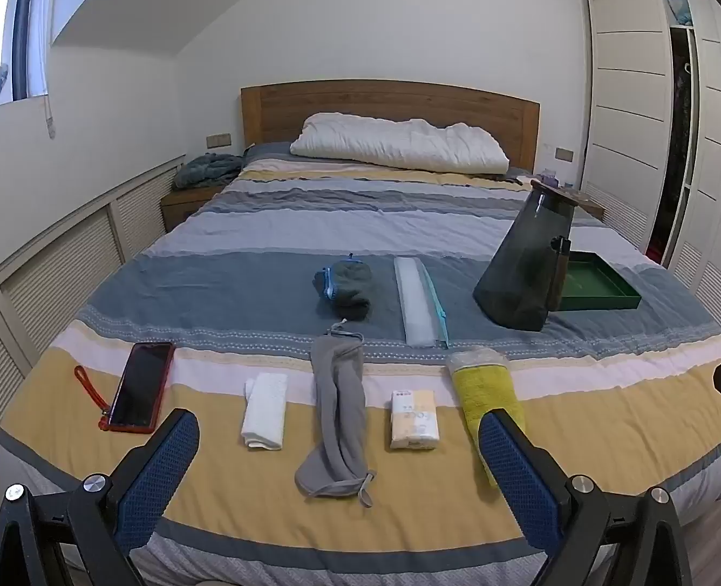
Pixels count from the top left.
Compared to pixel (488, 571), how much farther from the lens is pixel (171, 273)? -> Roughly 438 millimetres.
Am I right that pixel (442, 71) is closer to the camera than pixel (565, 495), or not? -> No.
How far does pixel (146, 450) lie from the point of view of this shot? -> Roughly 74 millimetres.
How far does pixel (140, 431) lie from the point of view of this shot? -> Roughly 326 millimetres.
Distance of pixel (303, 77) from the lens? -> Roughly 1602 millimetres.
Say how far pixel (171, 273) is from pixel (140, 431). -> Roughly 419 millimetres.
